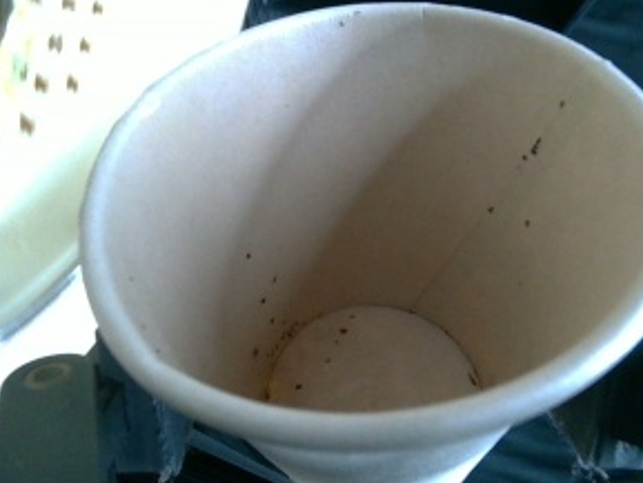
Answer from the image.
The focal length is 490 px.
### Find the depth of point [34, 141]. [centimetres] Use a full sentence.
From the viewpoint of this photo, point [34, 141] is 12.7cm away.

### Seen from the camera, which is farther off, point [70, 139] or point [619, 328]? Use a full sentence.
Of point [70, 139] and point [619, 328], the more distant from the viewpoint is point [70, 139].

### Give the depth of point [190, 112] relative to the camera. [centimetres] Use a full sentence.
The depth of point [190, 112] is 8.5cm.

